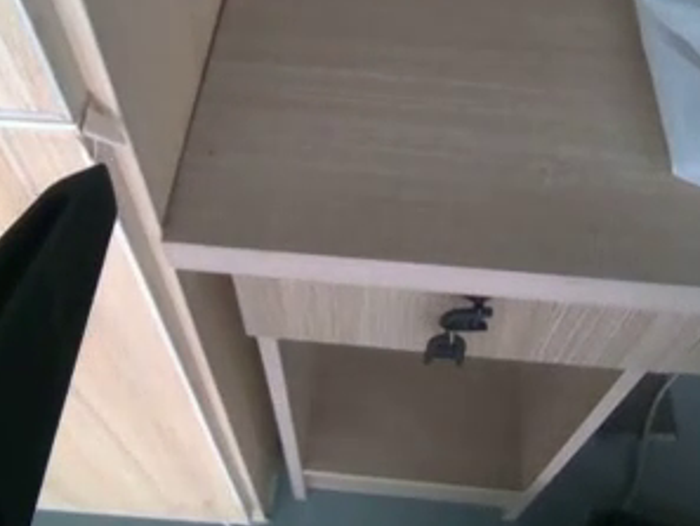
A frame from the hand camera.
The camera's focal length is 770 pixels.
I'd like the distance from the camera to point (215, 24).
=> ~48.0cm
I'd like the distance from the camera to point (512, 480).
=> ~92.1cm
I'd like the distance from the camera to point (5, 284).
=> ~10.0cm
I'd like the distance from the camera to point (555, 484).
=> ~103.3cm
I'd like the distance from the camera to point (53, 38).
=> ~27.5cm
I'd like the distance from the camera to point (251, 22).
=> ~48.4cm
